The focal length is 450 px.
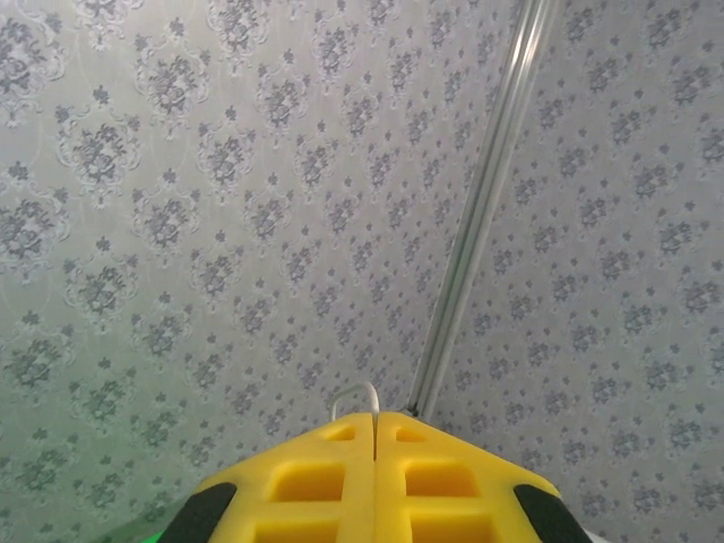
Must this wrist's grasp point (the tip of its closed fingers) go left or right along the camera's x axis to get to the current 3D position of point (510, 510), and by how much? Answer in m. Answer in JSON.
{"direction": "right", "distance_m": 0.017}

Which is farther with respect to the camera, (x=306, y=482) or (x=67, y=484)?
(x=67, y=484)

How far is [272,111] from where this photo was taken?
47.0 cm

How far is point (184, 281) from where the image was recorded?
47.7cm

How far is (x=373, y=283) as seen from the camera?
0.71 meters

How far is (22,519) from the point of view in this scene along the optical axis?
45.2 cm

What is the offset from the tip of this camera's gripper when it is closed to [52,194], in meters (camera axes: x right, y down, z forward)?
(-0.261, -0.099, 0.269)

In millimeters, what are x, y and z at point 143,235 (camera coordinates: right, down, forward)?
(-217, -35, 426)

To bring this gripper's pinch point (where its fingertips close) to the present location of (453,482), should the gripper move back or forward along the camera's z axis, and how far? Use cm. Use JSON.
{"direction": "back", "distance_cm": 2.1}

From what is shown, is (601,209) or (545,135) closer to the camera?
(601,209)

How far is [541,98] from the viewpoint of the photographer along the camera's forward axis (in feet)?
2.36

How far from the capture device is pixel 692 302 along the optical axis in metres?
0.61

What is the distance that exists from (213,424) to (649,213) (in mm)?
677

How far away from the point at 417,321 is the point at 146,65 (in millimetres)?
618

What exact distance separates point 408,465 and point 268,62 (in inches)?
18.14

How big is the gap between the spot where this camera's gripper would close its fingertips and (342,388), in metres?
0.69

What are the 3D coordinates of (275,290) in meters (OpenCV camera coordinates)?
(-0.118, 0.023, 0.570)

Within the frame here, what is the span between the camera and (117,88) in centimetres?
36.5

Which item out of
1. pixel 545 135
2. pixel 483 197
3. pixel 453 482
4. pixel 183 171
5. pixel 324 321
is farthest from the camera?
pixel 483 197

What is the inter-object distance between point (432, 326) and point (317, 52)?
568 millimetres

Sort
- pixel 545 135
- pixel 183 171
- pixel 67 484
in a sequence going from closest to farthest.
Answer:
pixel 183 171 → pixel 67 484 → pixel 545 135

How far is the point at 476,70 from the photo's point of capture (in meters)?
0.68

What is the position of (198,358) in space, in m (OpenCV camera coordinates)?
(-0.202, 0.102, 0.528)

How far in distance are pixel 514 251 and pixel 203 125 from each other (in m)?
0.56

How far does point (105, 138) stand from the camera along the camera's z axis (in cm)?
37.3

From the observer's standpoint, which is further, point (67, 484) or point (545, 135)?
point (545, 135)
